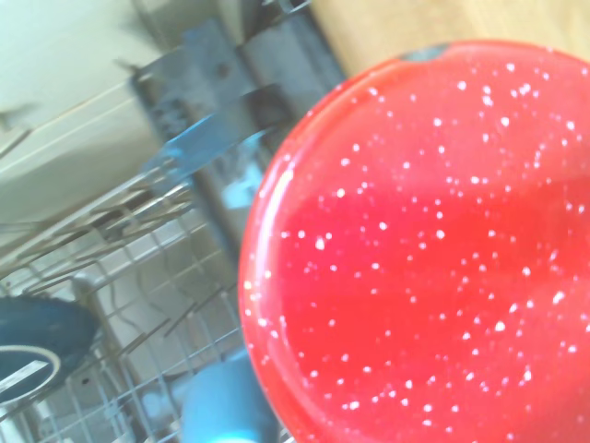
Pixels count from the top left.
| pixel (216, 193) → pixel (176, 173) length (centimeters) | 4.0 |
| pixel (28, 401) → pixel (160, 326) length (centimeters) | 15.6 |
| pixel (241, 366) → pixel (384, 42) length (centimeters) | 35.0 |
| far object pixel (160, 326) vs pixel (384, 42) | pixel (160, 326) |
